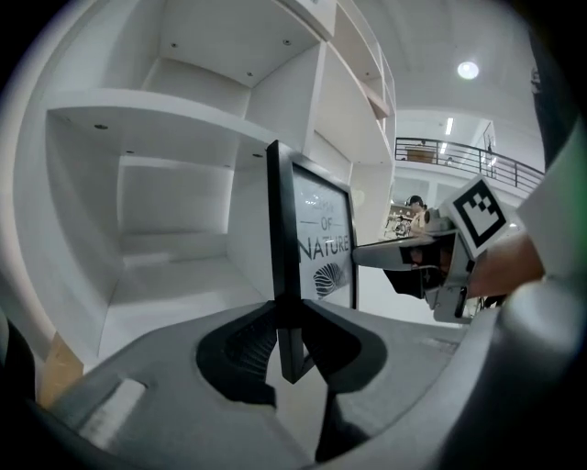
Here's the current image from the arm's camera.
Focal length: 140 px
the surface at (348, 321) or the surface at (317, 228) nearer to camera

The surface at (348, 321)

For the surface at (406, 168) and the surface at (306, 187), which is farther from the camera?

The surface at (406, 168)

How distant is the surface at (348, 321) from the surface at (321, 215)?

99 millimeters

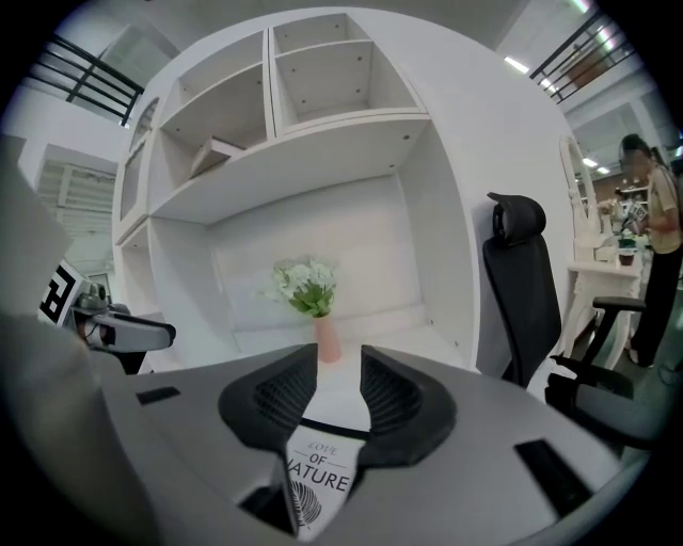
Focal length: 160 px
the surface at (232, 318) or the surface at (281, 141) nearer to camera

The surface at (281, 141)

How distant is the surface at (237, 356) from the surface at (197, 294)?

278 millimeters

